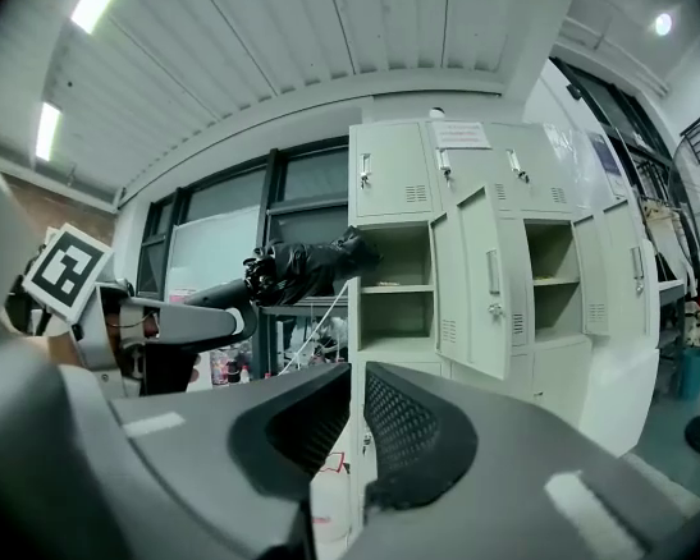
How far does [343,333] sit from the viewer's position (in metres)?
1.36

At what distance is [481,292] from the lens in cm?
37.8

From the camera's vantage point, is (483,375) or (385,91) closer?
(483,375)

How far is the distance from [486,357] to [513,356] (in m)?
0.26

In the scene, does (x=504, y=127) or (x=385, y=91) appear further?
(x=385, y=91)

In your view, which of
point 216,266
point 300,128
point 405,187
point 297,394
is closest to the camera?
point 297,394

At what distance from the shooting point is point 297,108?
4.054 feet

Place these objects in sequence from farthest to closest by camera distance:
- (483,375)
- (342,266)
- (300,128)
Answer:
1. (300,128)
2. (483,375)
3. (342,266)

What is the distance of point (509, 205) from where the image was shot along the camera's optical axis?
50.8 cm

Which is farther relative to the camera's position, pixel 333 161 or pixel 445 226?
pixel 333 161

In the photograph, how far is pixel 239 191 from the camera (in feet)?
6.05

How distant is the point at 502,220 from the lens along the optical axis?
0.51m

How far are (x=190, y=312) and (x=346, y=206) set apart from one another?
1.41 meters

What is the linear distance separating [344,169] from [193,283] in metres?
1.56

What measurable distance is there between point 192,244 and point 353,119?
2232 mm

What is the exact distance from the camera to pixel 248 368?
1.37 m

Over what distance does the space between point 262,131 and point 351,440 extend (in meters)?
2.25

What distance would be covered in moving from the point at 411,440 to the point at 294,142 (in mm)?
2124

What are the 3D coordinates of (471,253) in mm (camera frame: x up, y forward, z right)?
(60, 409, 288)

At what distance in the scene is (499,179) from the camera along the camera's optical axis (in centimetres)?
52.1

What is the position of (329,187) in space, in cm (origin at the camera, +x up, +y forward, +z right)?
(78.8, 153.3, -17.8)

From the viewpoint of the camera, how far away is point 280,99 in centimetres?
126.2

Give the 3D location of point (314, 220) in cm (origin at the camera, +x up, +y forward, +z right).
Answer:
(47.3, 148.4, -28.8)
